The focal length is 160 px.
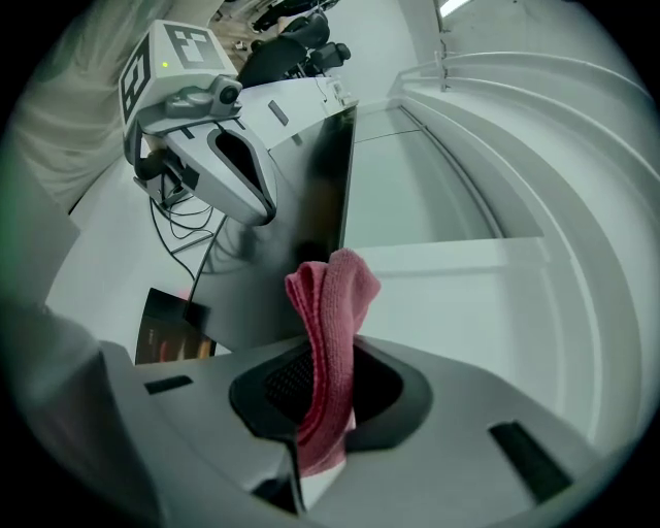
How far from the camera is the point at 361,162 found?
4.089 feet

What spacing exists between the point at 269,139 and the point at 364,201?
64.0 cm

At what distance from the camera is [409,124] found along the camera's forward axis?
1485 mm

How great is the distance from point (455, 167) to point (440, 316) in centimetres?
105.5

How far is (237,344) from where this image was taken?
0.153 m

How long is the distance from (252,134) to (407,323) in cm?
47.6

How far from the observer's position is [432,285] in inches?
15.48

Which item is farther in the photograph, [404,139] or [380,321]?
[404,139]

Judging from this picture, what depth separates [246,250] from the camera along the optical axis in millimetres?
216

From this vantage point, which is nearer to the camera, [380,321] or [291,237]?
[291,237]

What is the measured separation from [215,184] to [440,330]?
0.484 metres

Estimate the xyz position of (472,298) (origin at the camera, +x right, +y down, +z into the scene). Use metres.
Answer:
(0.369, 0.100, 0.328)

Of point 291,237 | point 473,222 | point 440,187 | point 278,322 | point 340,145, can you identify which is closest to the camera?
point 278,322

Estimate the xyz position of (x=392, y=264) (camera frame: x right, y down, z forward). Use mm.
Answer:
(175, 10, 451)

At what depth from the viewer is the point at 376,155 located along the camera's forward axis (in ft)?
4.049

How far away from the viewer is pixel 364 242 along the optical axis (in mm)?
768

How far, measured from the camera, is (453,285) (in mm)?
368
